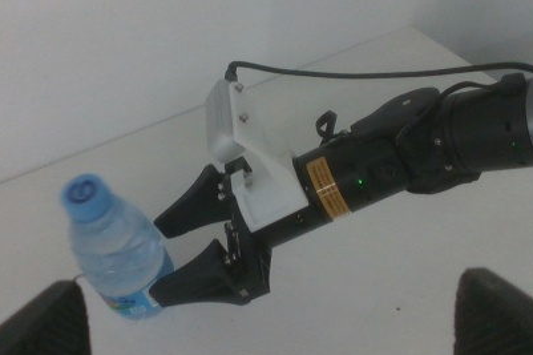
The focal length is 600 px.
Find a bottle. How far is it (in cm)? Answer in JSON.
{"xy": [124, 261], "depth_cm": 46.6}
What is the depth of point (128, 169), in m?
0.69
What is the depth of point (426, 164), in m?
0.42
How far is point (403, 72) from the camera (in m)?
0.83
